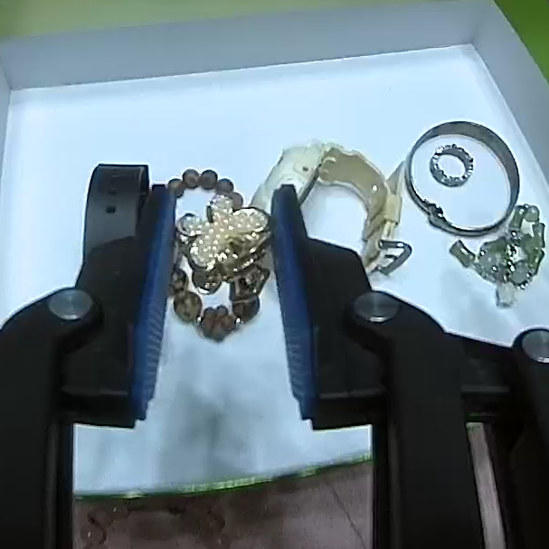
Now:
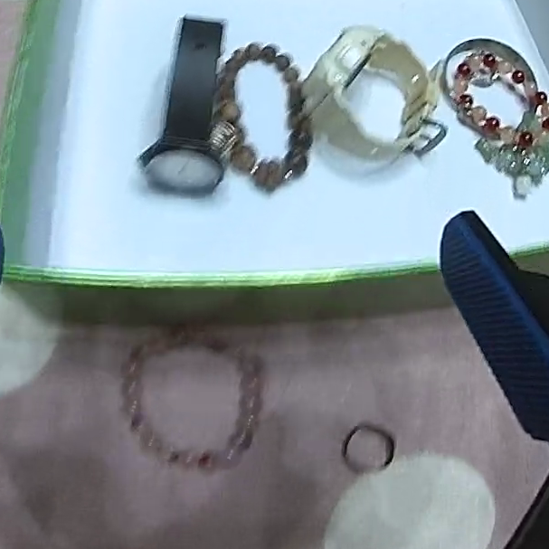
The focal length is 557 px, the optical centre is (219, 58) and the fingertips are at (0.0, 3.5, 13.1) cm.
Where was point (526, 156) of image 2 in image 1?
[510, 256]
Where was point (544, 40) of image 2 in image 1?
[520, 106]
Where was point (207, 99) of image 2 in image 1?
[134, 253]
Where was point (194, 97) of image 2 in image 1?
[113, 258]
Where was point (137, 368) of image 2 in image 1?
[98, 532]
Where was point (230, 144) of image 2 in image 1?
[171, 290]
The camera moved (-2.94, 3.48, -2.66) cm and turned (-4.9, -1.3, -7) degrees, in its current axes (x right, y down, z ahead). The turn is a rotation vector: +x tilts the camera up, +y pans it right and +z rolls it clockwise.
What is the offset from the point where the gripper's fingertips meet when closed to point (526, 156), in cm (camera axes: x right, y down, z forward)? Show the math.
Same point in image 1: (510, 256)
Lens distortion: too large to triangulate
Depth ≈ 24.1 cm
Right of the camera ≈ 15.1 cm
Down from the camera ≈ 4.8 cm
From the fingertips = (right, down, depth) − fingertips = (15.1, 4.8, 24.1) − (0.0, 3.5, 13.1) = (15.1, 1.3, 11.0) cm
Between the fingers? no
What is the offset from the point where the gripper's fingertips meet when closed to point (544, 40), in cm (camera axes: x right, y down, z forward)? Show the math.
Same point in image 1: (520, 106)
Lens distortion: too large to triangulate
Depth ≈ 29.1 cm
Right of the camera ≈ 19.4 cm
Down from the camera ≈ -1.1 cm
From the fingertips = (right, down, depth) − fingertips = (19.4, -1.1, 29.1) − (0.0, 3.5, 13.1) = (19.4, -4.6, 16.0) cm
Between the fingers? no
